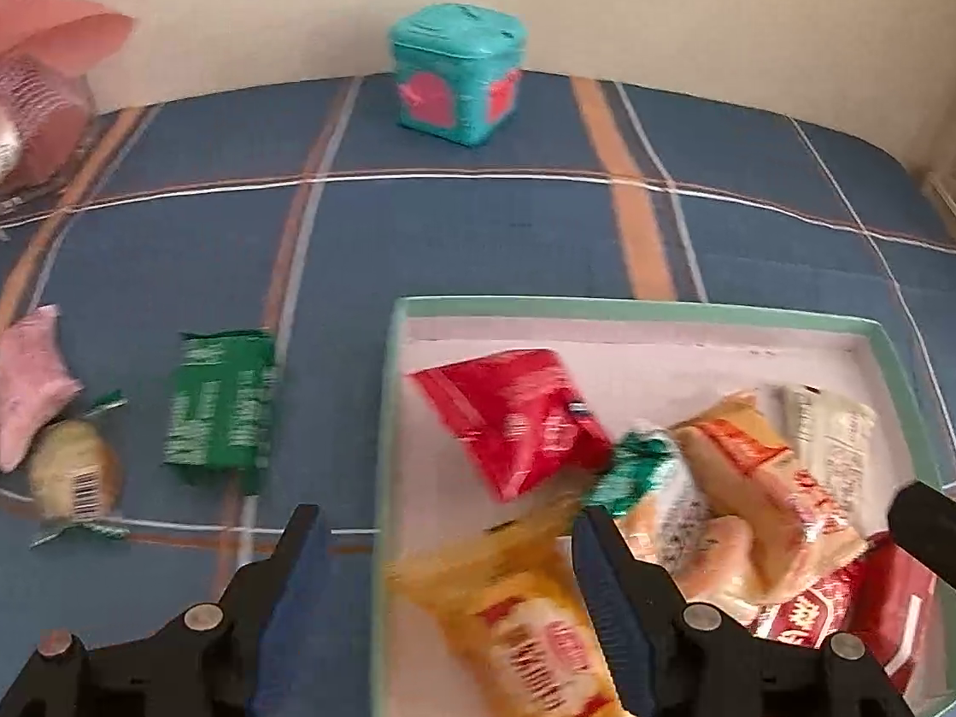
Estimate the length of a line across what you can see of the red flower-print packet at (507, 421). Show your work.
True span ≈ 4.7 cm
Edge pixels: (464, 448), (571, 382)
Span in pixels = sqrt((571 - 464)^2 + (448 - 382)^2) = 126 px
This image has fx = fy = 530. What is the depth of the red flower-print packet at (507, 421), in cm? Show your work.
Distance = focal length * true span / span in pixels = 530 * 4.7 / 126 = 19.8 cm
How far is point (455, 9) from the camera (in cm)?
30.6
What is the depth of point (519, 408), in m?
0.183
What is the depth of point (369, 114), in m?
0.374
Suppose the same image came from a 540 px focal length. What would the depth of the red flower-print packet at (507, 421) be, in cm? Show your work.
Distance = focal length * true span / span in pixels = 540 * 4.7 / 126 = 20.1 cm
